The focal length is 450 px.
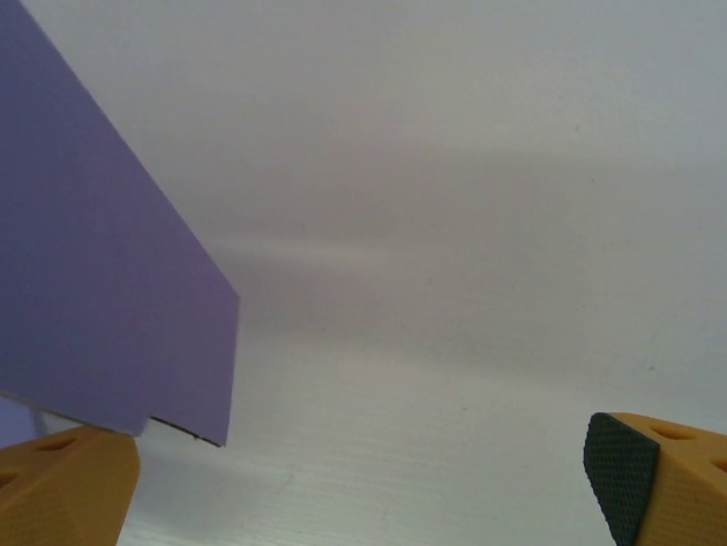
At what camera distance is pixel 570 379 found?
6.94 inches

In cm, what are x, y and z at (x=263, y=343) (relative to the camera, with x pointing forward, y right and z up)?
(19.8, -4.4, -3.1)

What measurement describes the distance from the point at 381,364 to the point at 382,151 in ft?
0.312

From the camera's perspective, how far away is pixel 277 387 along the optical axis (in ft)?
0.634

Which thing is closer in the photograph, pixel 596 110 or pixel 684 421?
pixel 684 421

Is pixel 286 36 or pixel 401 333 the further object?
pixel 286 36

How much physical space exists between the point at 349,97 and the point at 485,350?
0.131 meters

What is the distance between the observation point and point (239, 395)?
0.640 ft

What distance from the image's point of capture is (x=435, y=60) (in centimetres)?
21.0

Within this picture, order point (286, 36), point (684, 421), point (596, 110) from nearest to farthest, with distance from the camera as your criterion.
point (684, 421) < point (596, 110) < point (286, 36)

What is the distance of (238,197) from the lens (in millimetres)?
213

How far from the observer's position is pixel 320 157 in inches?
8.27

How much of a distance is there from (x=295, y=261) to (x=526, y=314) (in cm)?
10.1

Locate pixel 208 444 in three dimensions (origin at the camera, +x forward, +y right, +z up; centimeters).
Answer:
(19.3, -6.7, -7.4)

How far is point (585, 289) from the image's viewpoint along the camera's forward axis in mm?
181

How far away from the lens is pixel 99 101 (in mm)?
235

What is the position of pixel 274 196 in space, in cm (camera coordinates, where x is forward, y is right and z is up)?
(21.0, -4.2, 3.5)

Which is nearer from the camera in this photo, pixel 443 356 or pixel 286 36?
pixel 443 356

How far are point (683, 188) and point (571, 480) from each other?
0.413 ft

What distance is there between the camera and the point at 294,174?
210 mm

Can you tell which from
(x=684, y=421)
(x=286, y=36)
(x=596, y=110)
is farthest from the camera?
(x=286, y=36)

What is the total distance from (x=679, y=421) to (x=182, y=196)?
0.231 metres

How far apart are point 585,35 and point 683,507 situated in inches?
7.98
